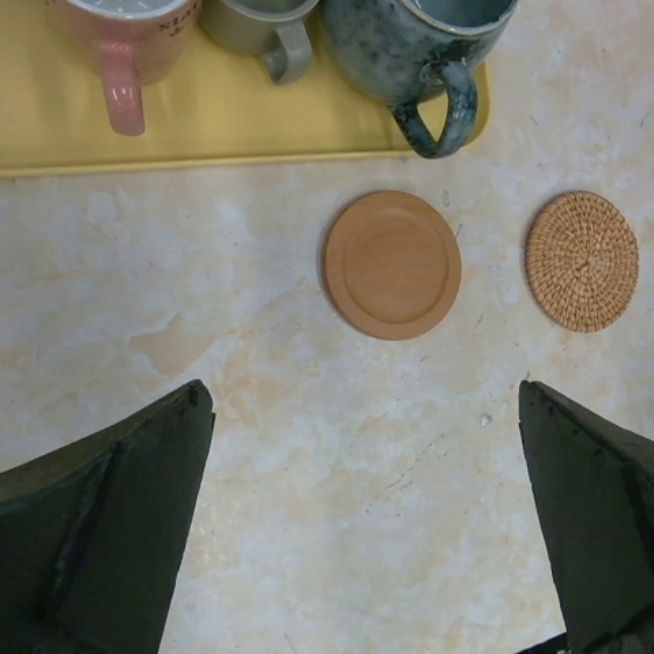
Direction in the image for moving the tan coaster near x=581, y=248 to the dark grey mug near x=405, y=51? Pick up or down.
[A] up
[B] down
A
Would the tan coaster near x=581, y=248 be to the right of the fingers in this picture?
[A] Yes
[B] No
A
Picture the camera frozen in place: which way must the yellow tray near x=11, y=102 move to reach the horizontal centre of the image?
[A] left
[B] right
B
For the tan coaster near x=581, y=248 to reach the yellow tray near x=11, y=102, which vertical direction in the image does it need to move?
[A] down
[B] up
B
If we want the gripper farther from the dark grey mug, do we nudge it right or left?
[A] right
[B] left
B
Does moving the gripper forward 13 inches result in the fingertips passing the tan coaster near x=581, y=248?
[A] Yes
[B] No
A
